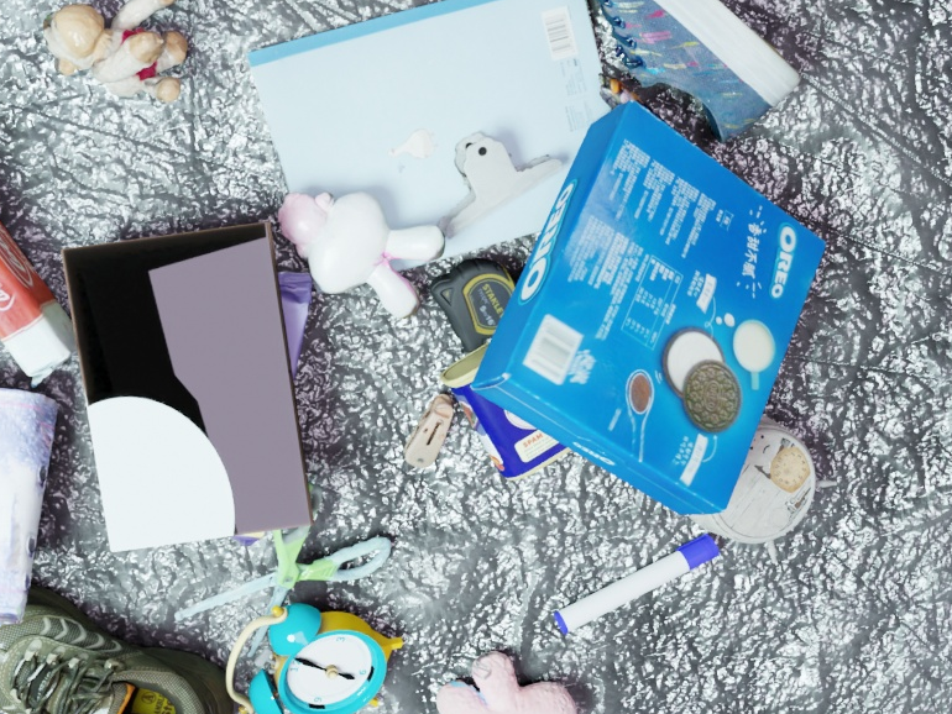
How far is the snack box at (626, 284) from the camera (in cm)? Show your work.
Endpoints: (731, 171), (595, 465)
Real span ≈ 23.4 cm
Span in the image = √((731 - 595)² + (465 - 171)²) = 324 px
Focal length ≈ 1130 px
Depth = focal length × real span / span in the image = 1130 × 23.4 / 324 = 81.6 cm
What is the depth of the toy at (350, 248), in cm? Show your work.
Endpoints: (289, 193), (435, 259)
Real span ≈ 11.5 cm
Span in the image = √((435 - 289)² + (259 - 193)²) = 160 px
Depth = focal length × real span / span in the image = 1130 × 11.5 / 160 = 81.2 cm
